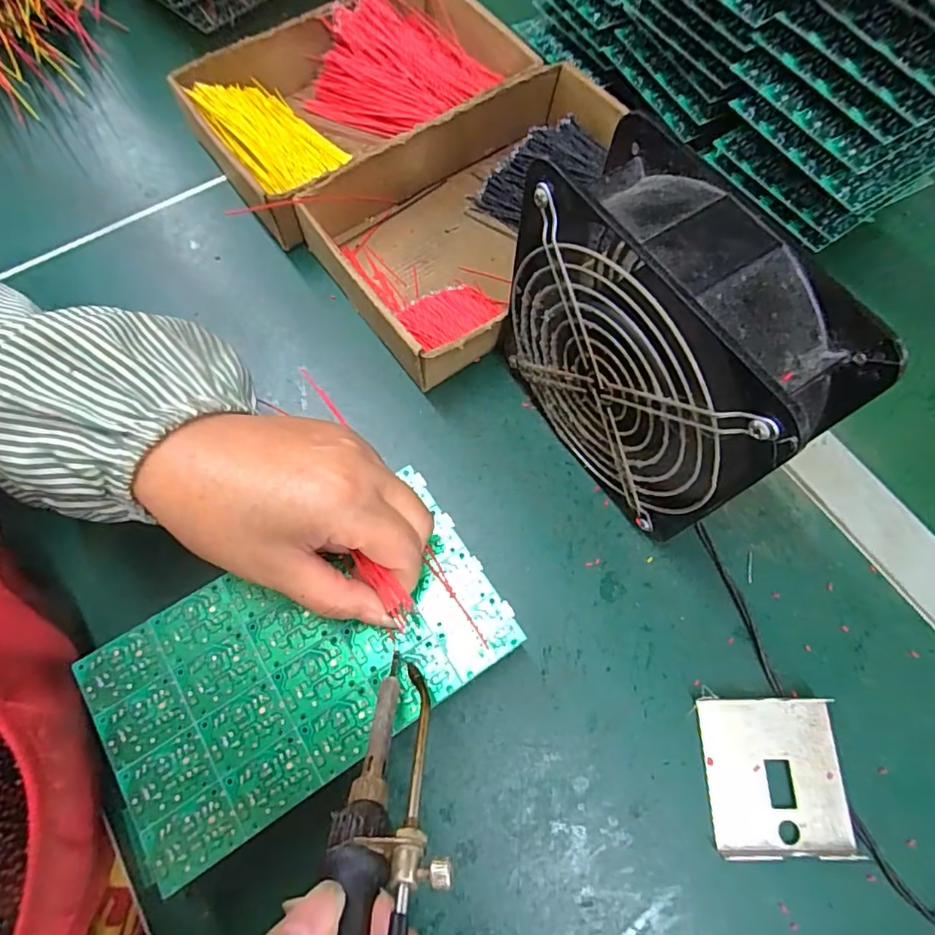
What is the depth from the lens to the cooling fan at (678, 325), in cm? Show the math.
Edges: (531, 164), (791, 459)
True span across the line of sight ≈ 19.3 cm
Span in pixels = √((791 - 531)² + (459 - 164)²) = 393 px
Focal length ≈ 540 px
Distance = focal length × true span / span in pixels = 540 × 19.3 / 393 = 26.5 cm
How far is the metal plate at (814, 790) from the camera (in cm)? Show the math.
Edges: (695, 702), (864, 860)
True span across the line of sight ≈ 11.3 cm
Span in pixels = √((864 - 695)² + (860 - 702)²) = 231 px
Distance = focal length × true span / span in pixels = 540 × 11.3 / 231 = 26.4 cm
